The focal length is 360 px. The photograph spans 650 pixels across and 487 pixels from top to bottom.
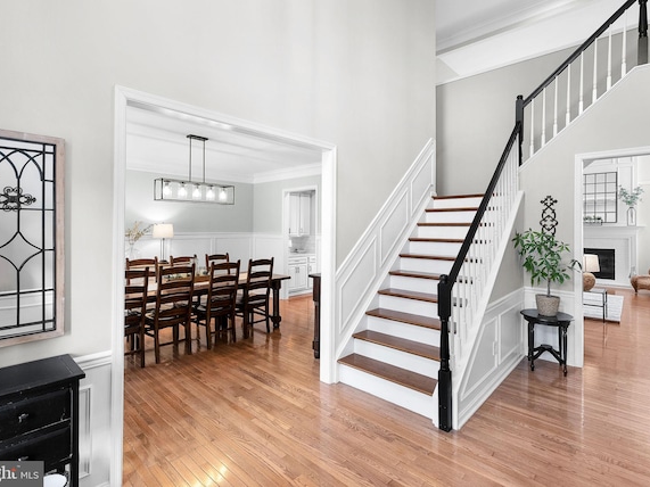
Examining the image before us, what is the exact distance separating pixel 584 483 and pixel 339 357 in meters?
1.96

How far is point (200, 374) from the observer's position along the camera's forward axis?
12.0 ft

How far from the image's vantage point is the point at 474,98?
220 inches

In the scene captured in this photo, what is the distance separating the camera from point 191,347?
450 centimetres

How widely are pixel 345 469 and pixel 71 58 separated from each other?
274 centimetres

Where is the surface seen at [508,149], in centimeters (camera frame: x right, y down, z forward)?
(189, -97, 372)

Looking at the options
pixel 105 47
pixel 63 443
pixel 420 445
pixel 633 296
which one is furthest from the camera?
pixel 633 296

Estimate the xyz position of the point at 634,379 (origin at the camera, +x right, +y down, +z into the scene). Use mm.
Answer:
(3015, 1324, 3502)

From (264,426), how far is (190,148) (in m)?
4.35

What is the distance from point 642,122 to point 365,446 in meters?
3.93

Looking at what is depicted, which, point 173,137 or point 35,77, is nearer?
point 35,77

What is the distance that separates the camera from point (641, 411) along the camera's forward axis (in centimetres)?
289

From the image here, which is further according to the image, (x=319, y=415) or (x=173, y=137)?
(x=173, y=137)

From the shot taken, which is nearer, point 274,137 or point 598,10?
point 274,137

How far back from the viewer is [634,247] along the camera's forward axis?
8908 mm

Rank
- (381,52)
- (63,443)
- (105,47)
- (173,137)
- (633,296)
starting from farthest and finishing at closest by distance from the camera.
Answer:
(633,296) > (173,137) > (381,52) > (105,47) > (63,443)

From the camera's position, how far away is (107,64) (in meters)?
1.96

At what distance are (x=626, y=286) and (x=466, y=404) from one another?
8.81m

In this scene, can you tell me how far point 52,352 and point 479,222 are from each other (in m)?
3.01

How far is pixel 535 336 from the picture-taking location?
4184 mm

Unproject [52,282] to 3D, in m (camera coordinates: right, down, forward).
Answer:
(-1.35, 0.19, 1.81)

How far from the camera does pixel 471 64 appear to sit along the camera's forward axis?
587cm

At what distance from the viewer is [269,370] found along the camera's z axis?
378cm
